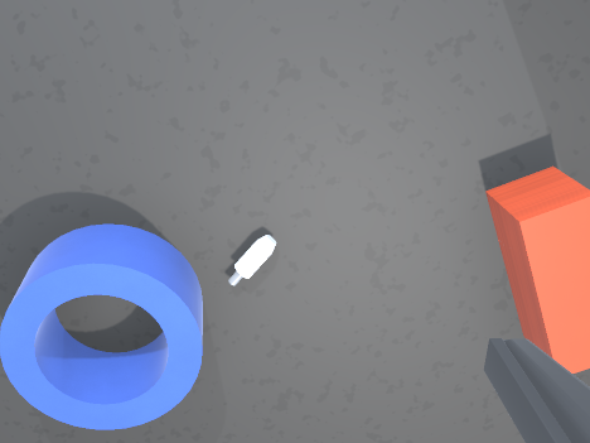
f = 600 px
side shift to align with the plug seen at (252, 259) - right 14 millimetres
side shift to align with the block seen at (559, 268) - right 187 millimetres
side shift to align with the roll of tape seen at (87, 371) - left 89 millimetres
side shift to align with the point at (154, 336) - left 50 millimetres
side shift to align with the point at (489, 62) - right 147 millimetres
